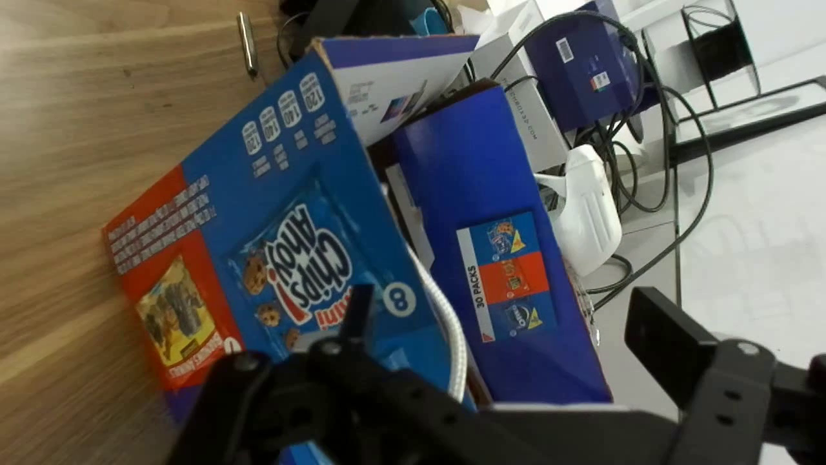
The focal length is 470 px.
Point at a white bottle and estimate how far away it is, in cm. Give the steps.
Pixel: (586, 212)
Endpoints: (566, 163), (602, 264)
Span in the image = sqrt((602 - 566)^2 + (264 - 163)^2) = 107 px
Actual span ≈ 8.2 cm
Depth = focal length * actual span / span in the image = 470 * 8.2 / 107 = 36.0 cm
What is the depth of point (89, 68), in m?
0.329
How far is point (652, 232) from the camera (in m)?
0.859
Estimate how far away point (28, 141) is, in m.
0.289
